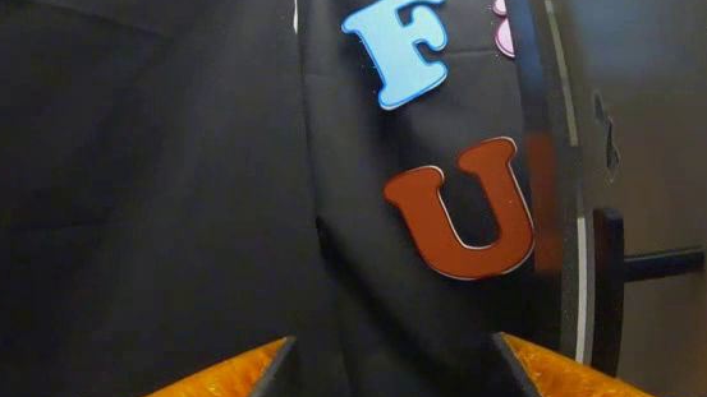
What's the range from the camera to pixel (505,257)? [inches] Digits only. -> 33.8
Measure the straight-line distance from pixel (200,386) to pixel (505,257). [inches] Digits only. -> 33.2
Let me know the depth of pixel (339,36). [inches] Digits only. -> 37.8
What's the distance to pixel (418,143) from the camera position? [inches] Digits only. -> 36.0
